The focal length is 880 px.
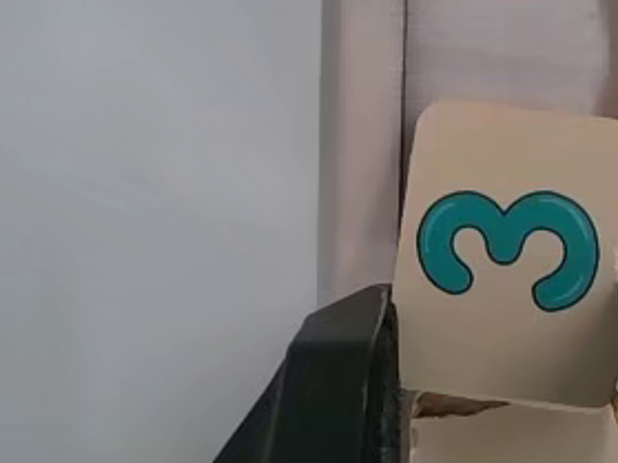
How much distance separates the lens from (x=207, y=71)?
11.5 centimetres

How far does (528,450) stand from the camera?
0.358 ft

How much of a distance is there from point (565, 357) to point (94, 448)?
0.215 feet

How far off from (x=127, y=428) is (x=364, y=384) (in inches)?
2.38

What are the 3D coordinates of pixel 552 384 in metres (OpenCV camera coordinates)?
(0.029, 0.018, 0.101)

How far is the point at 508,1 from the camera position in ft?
0.345

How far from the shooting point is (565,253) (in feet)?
0.327

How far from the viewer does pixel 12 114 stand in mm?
121

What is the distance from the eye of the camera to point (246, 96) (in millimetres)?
114

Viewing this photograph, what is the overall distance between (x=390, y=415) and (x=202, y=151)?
0.048m

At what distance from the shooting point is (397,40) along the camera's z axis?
0.108 m

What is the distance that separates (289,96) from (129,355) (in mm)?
41

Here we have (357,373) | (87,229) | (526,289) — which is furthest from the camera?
(87,229)

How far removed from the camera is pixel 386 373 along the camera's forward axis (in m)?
0.083

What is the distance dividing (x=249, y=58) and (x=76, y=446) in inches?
2.28

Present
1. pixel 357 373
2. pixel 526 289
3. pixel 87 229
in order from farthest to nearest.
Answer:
pixel 87 229
pixel 526 289
pixel 357 373

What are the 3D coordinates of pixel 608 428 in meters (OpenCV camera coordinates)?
(0.038, 0.025, 0.107)

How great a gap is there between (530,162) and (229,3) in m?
0.044

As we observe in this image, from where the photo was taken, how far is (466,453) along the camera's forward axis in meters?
0.111

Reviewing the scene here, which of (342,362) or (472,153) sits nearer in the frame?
(342,362)

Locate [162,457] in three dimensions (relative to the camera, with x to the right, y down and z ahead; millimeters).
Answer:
(-20, 31, 122)

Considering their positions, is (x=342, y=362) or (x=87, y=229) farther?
(x=87, y=229)

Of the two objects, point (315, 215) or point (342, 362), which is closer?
point (342, 362)
